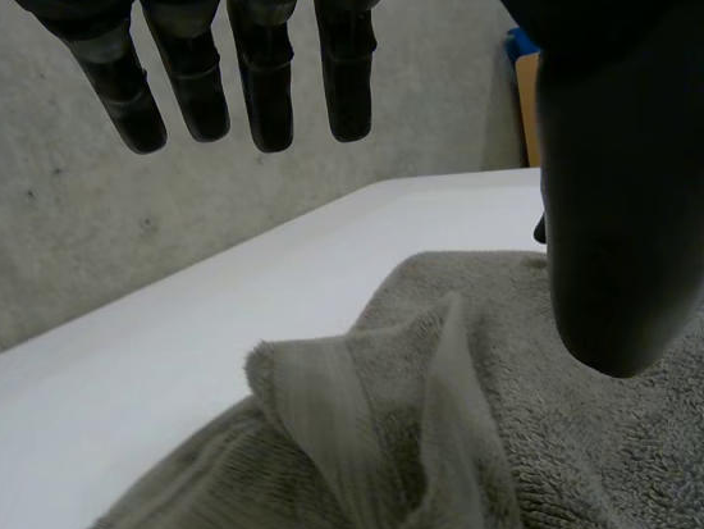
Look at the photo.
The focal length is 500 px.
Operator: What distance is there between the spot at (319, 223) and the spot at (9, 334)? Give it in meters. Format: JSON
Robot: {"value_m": 0.416}
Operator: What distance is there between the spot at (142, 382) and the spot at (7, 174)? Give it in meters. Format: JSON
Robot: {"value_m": 0.313}
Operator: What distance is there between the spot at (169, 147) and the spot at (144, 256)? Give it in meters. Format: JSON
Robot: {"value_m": 0.150}
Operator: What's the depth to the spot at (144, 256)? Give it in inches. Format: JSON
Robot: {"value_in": 26.2}
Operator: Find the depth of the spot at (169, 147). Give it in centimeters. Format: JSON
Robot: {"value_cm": 68.0}
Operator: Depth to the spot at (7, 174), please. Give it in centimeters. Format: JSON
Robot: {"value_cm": 55.6}
